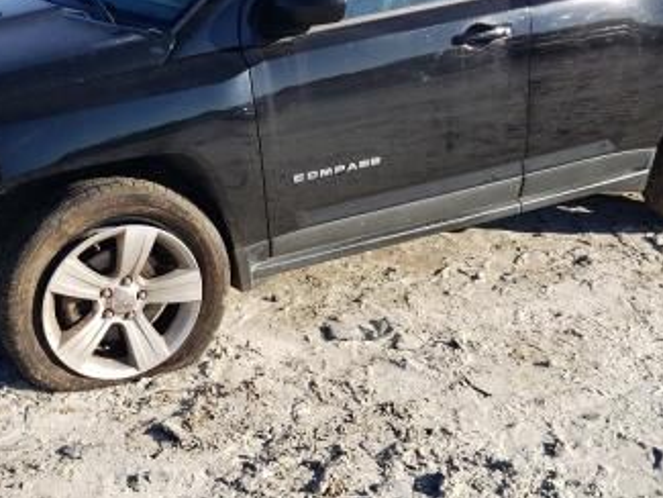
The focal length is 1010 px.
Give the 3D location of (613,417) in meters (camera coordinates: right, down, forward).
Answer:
(0.94, 0.56, 3.48)

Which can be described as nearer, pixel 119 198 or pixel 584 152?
pixel 119 198

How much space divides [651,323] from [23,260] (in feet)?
8.08

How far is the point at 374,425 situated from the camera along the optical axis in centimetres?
342

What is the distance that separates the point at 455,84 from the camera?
3915 mm

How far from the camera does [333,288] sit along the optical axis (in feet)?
14.5

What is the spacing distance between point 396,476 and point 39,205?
1482 mm

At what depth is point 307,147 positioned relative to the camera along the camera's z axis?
368 centimetres

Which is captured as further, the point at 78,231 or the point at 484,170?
the point at 484,170

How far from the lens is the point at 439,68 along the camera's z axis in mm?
3855

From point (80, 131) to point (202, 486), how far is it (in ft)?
3.95

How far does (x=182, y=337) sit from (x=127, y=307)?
25 centimetres

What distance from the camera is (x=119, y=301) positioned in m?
3.53

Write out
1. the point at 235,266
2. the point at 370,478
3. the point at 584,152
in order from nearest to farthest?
1. the point at 370,478
2. the point at 235,266
3. the point at 584,152

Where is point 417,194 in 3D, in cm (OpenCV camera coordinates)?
(34, -22, 401)

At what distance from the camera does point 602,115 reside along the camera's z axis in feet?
14.4

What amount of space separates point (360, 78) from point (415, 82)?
24cm

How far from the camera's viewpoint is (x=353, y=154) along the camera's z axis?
12.4 feet

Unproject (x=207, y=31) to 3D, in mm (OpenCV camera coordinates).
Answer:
(-442, -770, 3501)

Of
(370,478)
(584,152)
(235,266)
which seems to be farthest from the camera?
(584,152)

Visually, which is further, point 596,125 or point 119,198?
point 596,125

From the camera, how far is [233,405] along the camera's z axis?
11.6 ft

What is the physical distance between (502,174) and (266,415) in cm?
146
